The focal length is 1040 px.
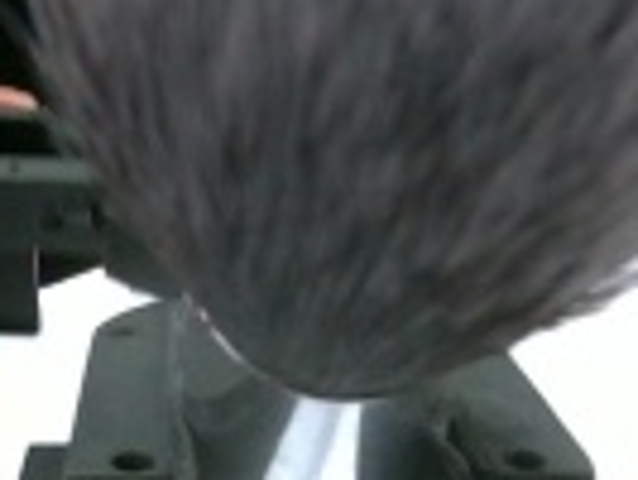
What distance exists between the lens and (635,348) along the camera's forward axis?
1.178ft

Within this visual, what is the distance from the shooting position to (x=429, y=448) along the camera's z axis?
0.08 meters

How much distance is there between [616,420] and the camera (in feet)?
1.07

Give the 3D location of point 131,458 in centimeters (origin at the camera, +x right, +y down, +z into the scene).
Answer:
(-1.4, 1.6, 7.5)

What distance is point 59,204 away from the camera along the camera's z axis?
236 millimetres

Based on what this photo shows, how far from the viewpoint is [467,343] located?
0.07 meters

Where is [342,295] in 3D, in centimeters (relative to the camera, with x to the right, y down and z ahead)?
(0.1, 0.3, 6.3)

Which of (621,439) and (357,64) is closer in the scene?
(357,64)

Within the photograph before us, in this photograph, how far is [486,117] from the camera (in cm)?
5.6

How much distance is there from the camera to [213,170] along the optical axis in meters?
0.06

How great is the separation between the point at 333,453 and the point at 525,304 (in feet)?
0.09

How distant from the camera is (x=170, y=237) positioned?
2.55 inches

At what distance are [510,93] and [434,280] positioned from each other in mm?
12

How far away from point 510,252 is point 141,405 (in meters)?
0.04

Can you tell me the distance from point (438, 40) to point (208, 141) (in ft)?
0.05

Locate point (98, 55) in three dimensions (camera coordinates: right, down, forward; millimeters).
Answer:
(-13, -11, 62)

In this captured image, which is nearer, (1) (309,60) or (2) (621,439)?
(1) (309,60)

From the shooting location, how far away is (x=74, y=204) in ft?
0.77
